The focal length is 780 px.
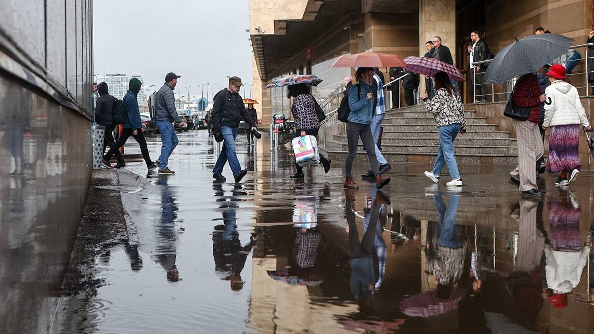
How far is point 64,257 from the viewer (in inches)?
196

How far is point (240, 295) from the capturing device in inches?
189

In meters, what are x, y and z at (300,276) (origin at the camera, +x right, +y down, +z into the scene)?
(0.02, 0.74, 5.33)

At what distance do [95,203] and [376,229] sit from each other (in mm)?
3660

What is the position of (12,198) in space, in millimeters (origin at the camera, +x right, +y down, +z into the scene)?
(-1013, 112, 2791)

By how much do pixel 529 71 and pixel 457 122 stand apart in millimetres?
1795

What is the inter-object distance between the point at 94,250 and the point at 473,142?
13007 millimetres

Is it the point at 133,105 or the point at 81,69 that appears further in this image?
the point at 133,105

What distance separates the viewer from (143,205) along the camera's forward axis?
9517 mm

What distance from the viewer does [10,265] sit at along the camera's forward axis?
2.68 m

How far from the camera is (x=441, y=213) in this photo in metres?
8.54

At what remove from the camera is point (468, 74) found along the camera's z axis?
862 inches

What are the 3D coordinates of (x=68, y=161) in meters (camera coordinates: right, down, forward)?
(-1.62, -0.04, 5.57)

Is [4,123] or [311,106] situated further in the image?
[311,106]

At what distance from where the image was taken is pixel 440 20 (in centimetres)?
2482

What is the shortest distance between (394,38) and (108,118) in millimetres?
16651

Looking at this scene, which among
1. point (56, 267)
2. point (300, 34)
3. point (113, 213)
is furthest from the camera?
point (300, 34)

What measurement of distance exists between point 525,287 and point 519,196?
5443 mm

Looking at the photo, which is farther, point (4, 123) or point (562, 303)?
point (562, 303)

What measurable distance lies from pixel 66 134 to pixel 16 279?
2.83m

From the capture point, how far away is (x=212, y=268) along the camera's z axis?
222 inches

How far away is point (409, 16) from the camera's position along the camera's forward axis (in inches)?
1207

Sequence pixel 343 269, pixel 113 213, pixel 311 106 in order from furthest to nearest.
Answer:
pixel 311 106 → pixel 113 213 → pixel 343 269
